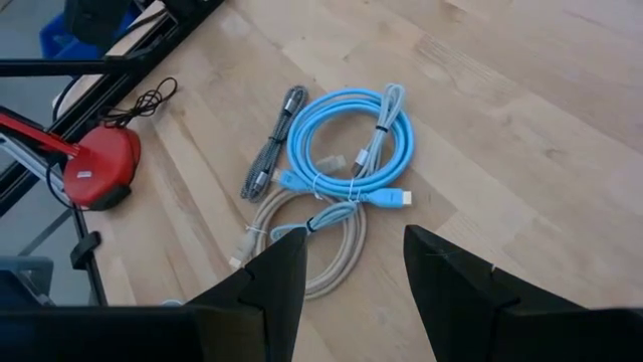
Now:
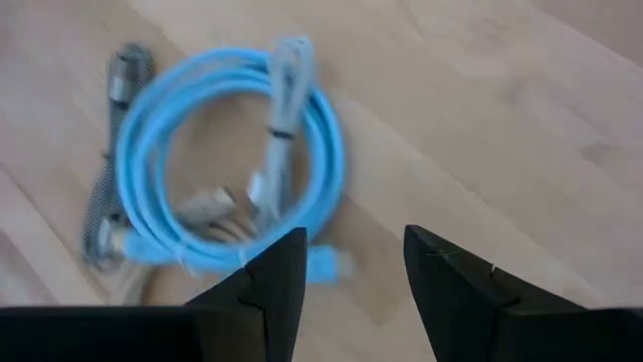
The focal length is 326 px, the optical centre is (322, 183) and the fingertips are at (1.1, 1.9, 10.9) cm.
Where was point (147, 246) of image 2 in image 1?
[295, 178]
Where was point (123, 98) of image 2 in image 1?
[290, 110]
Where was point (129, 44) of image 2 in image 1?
[296, 86]
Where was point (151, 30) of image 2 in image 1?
[309, 80]
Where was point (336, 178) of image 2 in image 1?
[408, 153]
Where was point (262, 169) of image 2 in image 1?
[367, 147]
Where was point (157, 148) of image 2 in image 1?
[309, 133]
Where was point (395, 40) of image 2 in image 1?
[447, 95]
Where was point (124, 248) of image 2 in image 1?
[279, 179]
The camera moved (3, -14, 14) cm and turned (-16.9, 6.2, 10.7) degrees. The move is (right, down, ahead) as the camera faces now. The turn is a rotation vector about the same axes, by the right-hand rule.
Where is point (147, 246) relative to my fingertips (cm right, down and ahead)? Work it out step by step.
Same point in image 1: (295, 178)
Lens distortion: small
With the camera's turn undone = (295, 178) rotated by (16.9, -6.2, -10.7) degrees = (247, 87)
Parallax in y = 87 − 246 = -159 px
Pixels from centre = 87 − 183 = -96 px
Depth = (focal length × move down − pixels from centre × move ahead) ÷ parallax = (326 × (-14) − (-96) × 14) ÷ (-159) = (-4564 − (-1344)) ÷ (-159) = -3220 ÷ (-159) = 20.3 cm
Right of the camera ≈ -11.1 cm
Down from the camera ≈ 4.0 cm
From the fingertips = (right, down, depth) − fingertips = (-11.1, 4.0, 20.3) − (1.1, 1.9, 10.9) = (-12.2, 2.1, 9.4) cm
Would closing now pinch that exact spot? no
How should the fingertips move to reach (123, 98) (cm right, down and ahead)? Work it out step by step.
Same point in image 1: (290, 110)
Lens distortion: small
With the camera's turn undone = (290, 110) rotated by (16.9, -6.2, -10.7) degrees = (223, 8)
Parallax in x = 223 − 123 = 100 px
Pixels from centre = 223 − 322 = -99 px
Depth = (focal length × move right − pixels from centre × move ahead) ÷ parallax = (326 × 3 − (-99) × 14) ÷ 100 = (978 − (-1386)) ÷ 100 = 2364 ÷ 100 = 23.6 cm
Right of the camera ≈ -14.6 cm
Down from the camera ≈ -6.3 cm
From the fingertips = (right, down, depth) − fingertips = (-14.6, -6.3, 23.6) − (1.1, 1.9, 10.9) = (-15.7, -8.2, 12.7) cm
Would closing now pinch that exact spot? no
